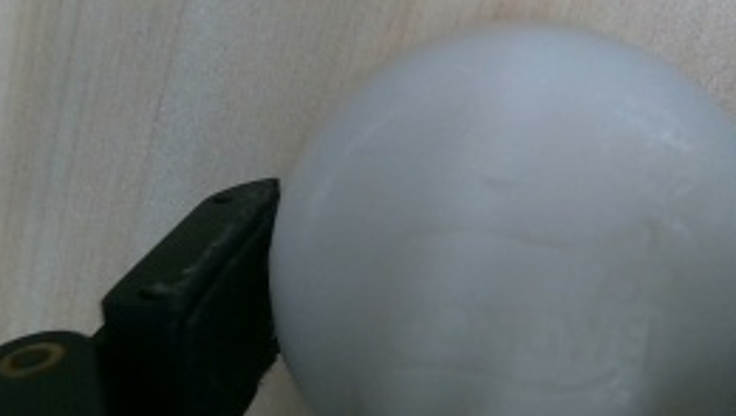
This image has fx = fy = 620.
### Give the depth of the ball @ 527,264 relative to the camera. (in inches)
Around 2.7 in

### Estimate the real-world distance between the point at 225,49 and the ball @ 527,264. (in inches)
Around 2.6 in

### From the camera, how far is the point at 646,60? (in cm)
Around 7.2 cm

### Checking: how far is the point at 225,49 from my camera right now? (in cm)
Around 10.7 cm

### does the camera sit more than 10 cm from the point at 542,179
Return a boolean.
False

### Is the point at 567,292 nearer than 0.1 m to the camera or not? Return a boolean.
True

